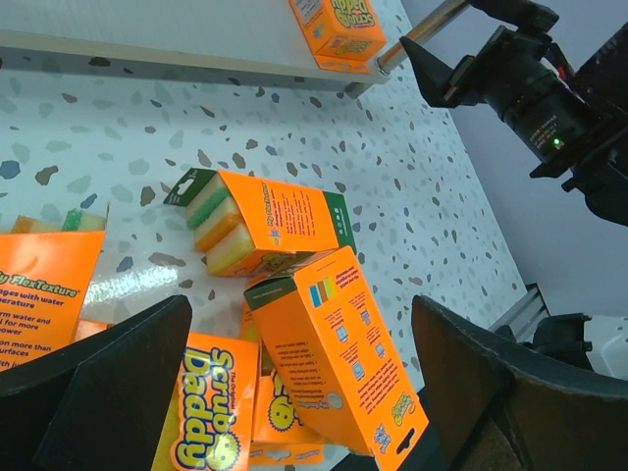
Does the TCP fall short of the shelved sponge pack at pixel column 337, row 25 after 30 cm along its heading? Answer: Yes.
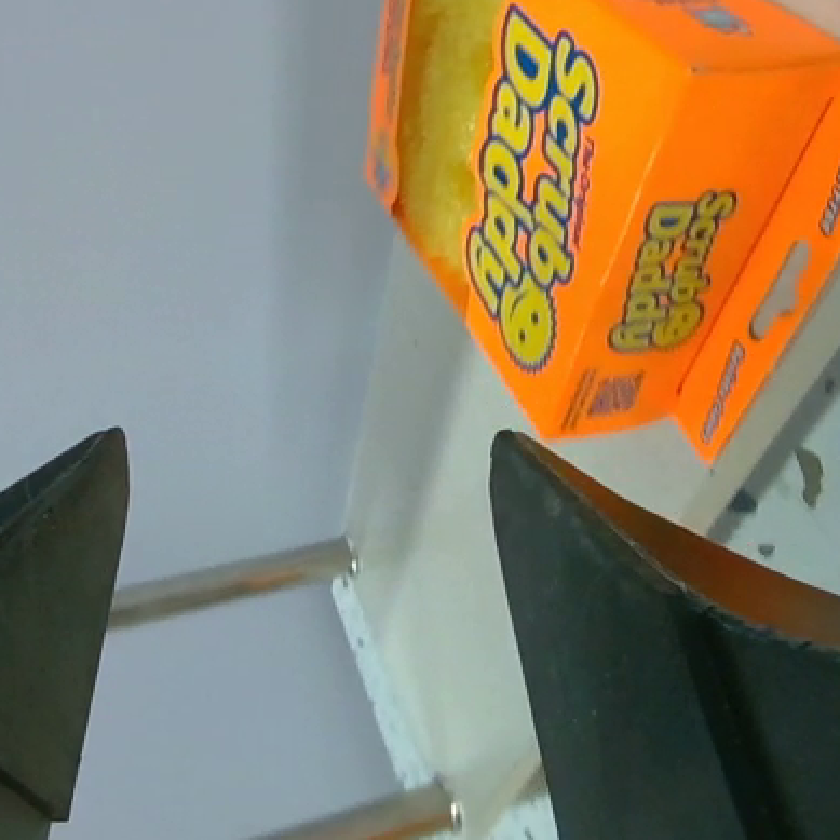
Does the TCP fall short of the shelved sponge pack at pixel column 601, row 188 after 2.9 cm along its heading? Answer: Yes.
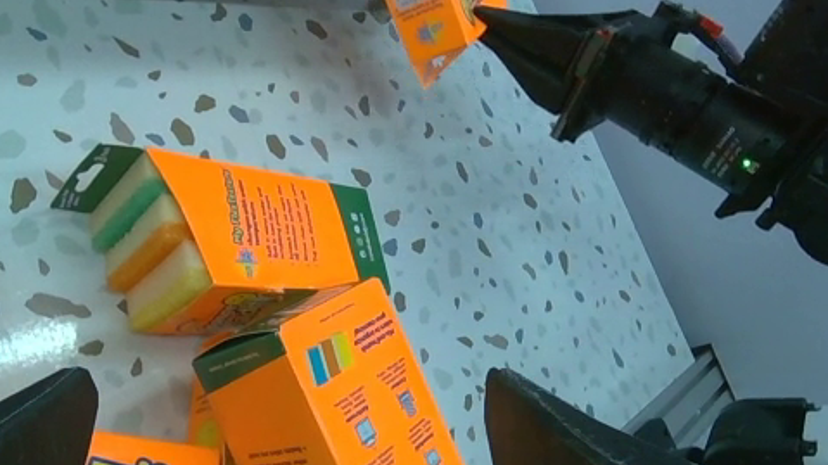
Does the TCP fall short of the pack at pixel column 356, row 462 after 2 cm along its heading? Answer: Yes.
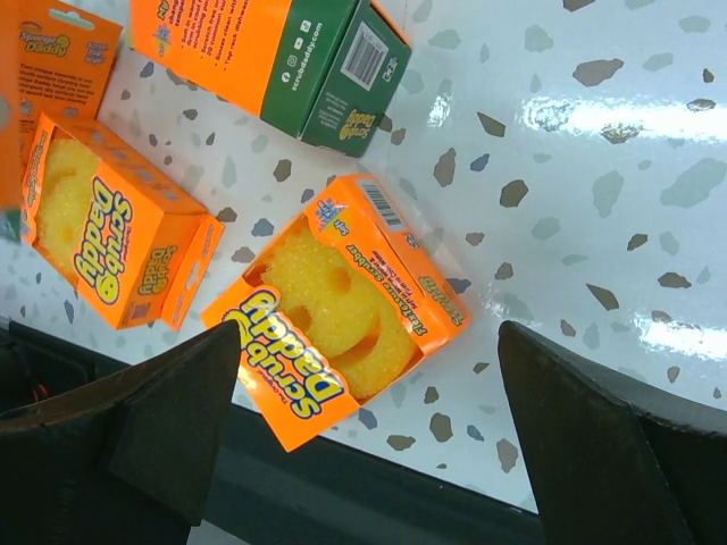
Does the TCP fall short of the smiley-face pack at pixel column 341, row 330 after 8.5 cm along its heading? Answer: No.
